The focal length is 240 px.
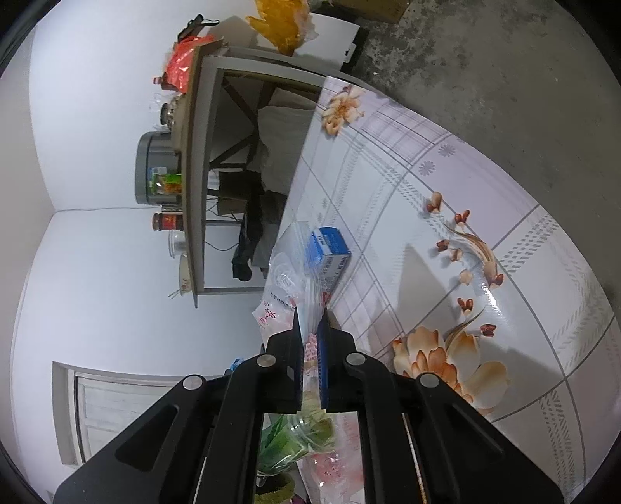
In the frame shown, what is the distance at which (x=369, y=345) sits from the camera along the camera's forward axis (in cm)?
23.2

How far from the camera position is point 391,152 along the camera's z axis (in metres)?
0.204

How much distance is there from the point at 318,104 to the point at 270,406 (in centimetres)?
42.1

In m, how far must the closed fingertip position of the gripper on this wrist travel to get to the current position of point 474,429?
0.100

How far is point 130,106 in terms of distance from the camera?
123.3 cm

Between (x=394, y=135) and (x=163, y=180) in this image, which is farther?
(x=163, y=180)

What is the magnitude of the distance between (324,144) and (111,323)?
6.377 feet

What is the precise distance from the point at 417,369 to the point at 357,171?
20.9cm

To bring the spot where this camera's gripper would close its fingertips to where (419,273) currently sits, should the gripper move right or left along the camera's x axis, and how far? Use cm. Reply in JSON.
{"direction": "right", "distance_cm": 8.6}

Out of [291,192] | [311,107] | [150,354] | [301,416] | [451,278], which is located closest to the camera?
[451,278]

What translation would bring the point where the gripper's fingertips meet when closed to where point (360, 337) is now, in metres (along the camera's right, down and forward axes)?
(0.056, 0.053, 0.120)

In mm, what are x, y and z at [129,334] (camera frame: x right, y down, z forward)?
(-1332, 582, 1344)

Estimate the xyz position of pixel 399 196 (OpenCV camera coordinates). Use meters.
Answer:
(0.080, -0.052, 0.193)

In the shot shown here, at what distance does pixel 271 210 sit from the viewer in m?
1.185

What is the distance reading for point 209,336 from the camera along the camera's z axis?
1.594 meters

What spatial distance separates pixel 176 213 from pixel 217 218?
3.107ft

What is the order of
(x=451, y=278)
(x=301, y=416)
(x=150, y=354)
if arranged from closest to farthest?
(x=451, y=278) < (x=301, y=416) < (x=150, y=354)

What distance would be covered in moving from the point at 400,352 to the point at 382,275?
0.074 meters

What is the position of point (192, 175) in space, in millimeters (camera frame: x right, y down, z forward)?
(-341, -239, 621)

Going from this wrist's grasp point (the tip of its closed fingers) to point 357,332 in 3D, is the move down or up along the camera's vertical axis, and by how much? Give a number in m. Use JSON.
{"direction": "down", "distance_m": 0.048}

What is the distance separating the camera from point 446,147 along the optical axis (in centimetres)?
16.1

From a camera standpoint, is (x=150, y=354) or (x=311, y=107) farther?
(x=150, y=354)

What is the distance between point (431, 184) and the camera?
165 millimetres

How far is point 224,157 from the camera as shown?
156.0cm

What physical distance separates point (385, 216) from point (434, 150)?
0.077 m

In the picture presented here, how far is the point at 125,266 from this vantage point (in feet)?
5.373
